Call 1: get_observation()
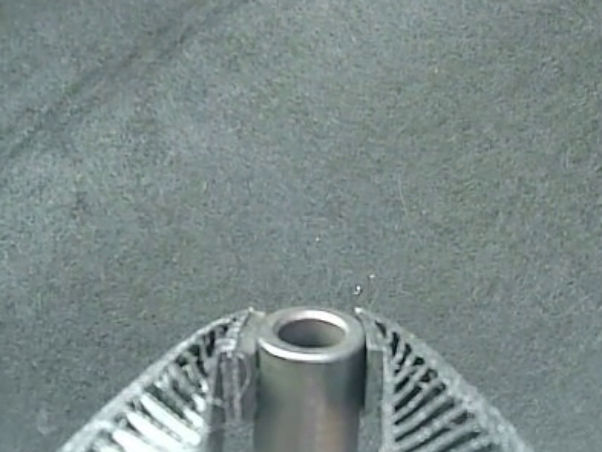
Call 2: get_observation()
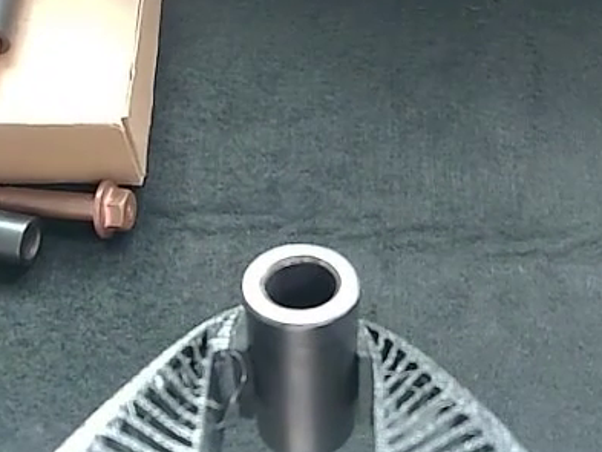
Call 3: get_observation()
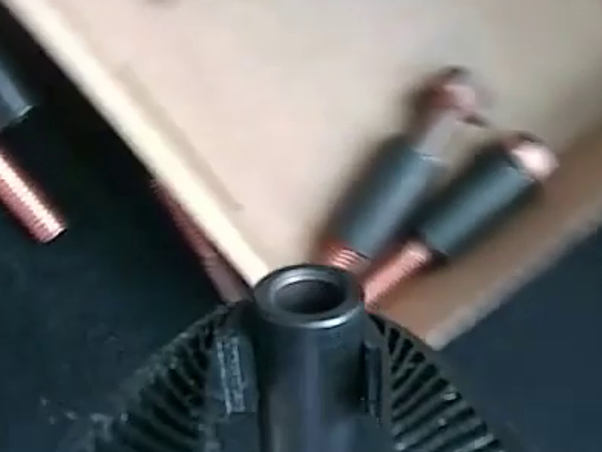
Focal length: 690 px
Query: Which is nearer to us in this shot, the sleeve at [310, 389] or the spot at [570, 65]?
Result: the sleeve at [310, 389]
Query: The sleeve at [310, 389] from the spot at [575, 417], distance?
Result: 6.9 in
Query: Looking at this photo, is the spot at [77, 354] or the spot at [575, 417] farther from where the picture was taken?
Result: the spot at [575, 417]
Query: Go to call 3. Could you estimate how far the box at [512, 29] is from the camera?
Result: 8.6 in
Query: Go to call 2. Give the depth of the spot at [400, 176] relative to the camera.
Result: 11.0 in
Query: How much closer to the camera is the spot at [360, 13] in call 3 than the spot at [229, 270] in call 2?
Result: 2.0 in
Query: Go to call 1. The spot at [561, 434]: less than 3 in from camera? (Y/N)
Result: N
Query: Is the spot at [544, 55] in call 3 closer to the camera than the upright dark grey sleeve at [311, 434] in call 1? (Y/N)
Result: N
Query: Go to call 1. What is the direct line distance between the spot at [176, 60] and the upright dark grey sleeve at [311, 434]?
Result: 6.2 in
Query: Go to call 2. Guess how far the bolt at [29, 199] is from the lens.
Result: 10.1 in
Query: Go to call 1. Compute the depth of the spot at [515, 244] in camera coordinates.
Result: 8.4 in
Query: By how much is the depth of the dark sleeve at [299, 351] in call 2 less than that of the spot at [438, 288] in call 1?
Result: 4.0 in
